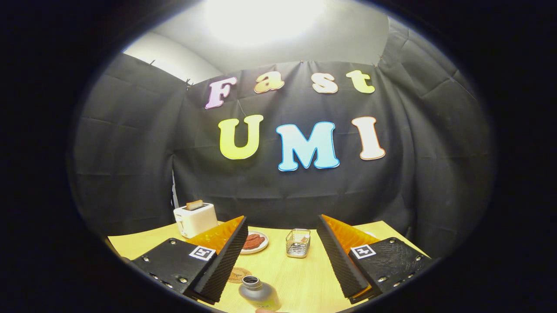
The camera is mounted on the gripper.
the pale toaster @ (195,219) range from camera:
0.48 meters
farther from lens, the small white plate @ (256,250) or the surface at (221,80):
The surface at (221,80)
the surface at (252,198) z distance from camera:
0.78 meters
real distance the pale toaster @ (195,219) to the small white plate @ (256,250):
0.30 meters
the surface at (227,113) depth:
0.88 meters
